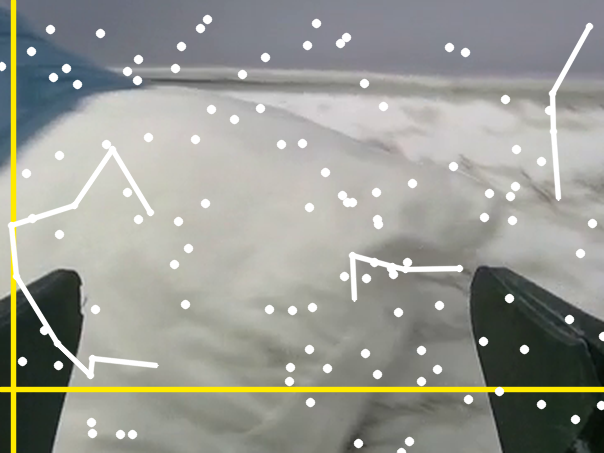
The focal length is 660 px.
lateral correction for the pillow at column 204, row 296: 33 millimeters left
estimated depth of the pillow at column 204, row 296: 265 millimeters
